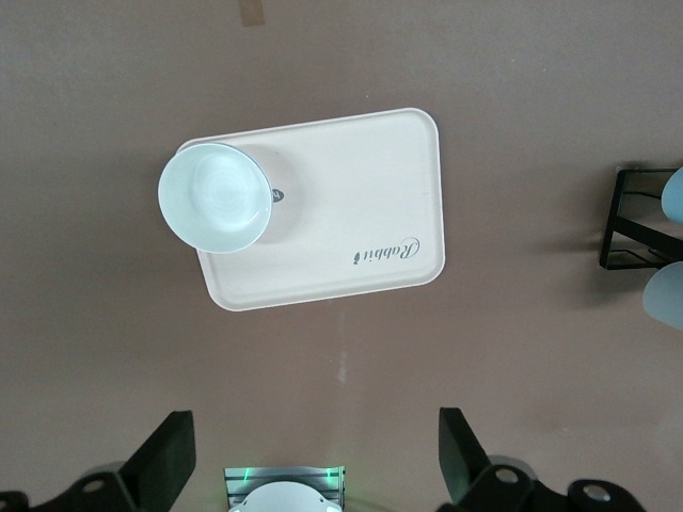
> How far forward, along the gripper's axis, is the light blue cup seen at <215, 191> from the tips of the jaws? (Unit: inches)
12.7 inches
> Estimate how far the light blue cup seen at <215, 191> sits to the left or right of the gripper tips. (Unit: inches)
5.5 inches to the left
